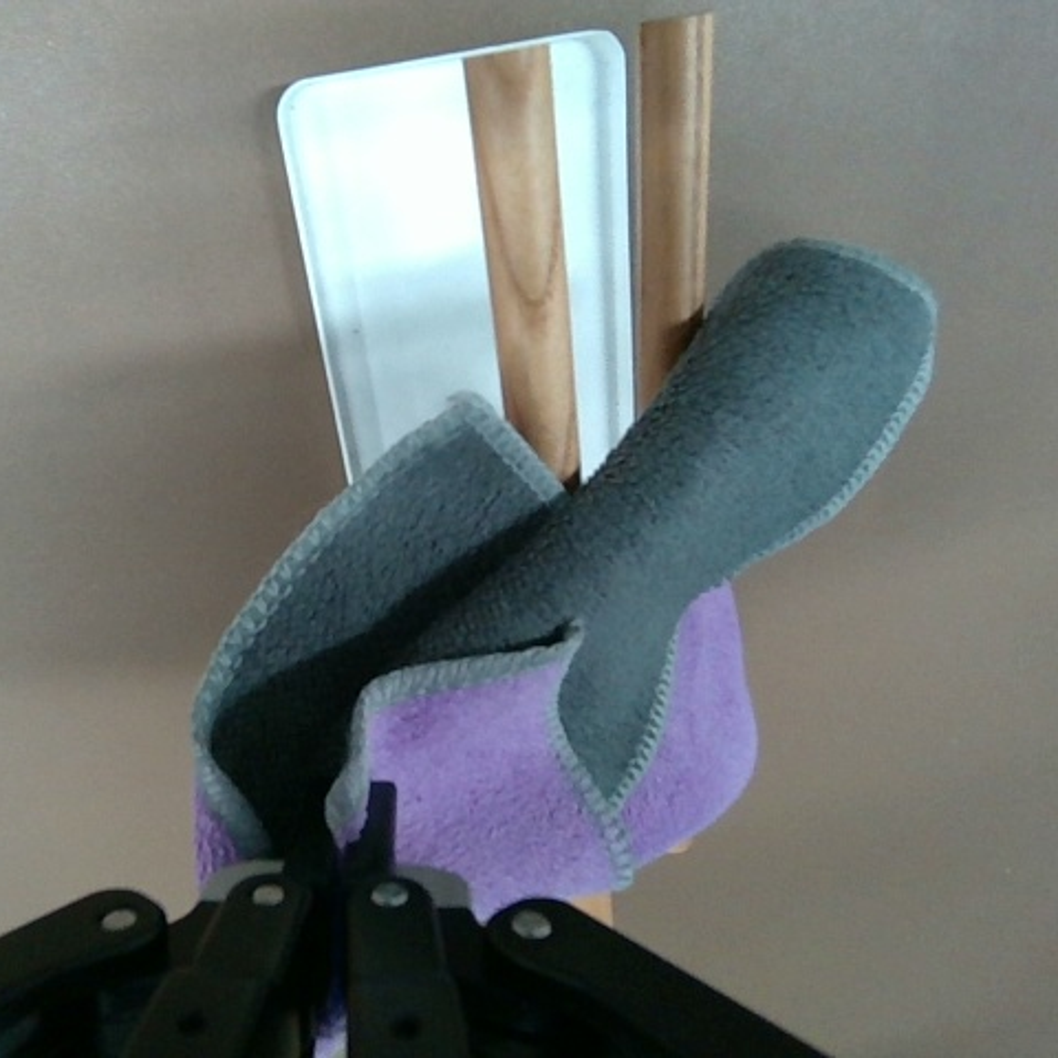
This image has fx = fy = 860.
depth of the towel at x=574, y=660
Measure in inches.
6.7 inches, roughly.
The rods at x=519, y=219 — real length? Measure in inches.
around 2.8 inches
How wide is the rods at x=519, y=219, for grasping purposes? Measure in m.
Roughly 0.014 metres.
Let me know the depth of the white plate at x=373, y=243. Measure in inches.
The depth is 10.5 inches.
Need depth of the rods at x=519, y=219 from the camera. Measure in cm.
The rods at x=519, y=219 sits about 14.9 centimetres away.
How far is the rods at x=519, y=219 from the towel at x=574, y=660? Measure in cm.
Somewhere around 8.4 centimetres.
